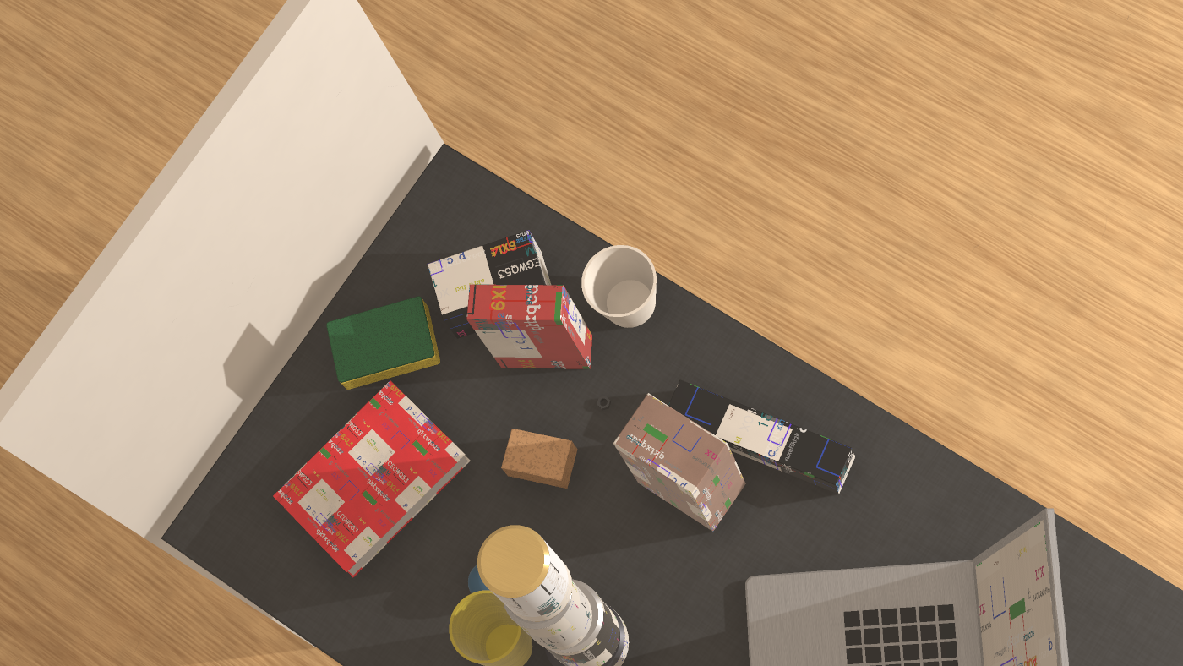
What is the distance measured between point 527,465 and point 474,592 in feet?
0.568

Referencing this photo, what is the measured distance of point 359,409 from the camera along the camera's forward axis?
265.3cm

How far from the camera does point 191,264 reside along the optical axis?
242.3 centimetres

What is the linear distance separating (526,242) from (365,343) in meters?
0.210

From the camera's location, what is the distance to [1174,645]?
7.971 ft

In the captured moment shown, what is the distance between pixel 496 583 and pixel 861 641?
481 millimetres

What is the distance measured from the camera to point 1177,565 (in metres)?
3.138

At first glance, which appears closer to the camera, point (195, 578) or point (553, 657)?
point (553, 657)

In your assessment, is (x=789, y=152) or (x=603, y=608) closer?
(x=603, y=608)

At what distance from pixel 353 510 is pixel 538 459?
0.207 meters

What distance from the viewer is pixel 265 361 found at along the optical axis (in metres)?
2.688

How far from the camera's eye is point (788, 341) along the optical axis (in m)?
3.318

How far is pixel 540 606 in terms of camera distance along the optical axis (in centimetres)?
221.4

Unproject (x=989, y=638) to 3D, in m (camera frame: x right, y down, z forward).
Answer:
(0.396, 0.304, 2.422)

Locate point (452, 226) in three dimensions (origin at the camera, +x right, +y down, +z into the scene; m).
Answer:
(-0.154, -0.119, 2.699)

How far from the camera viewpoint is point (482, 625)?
2.521 m

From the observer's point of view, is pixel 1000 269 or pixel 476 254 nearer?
pixel 476 254
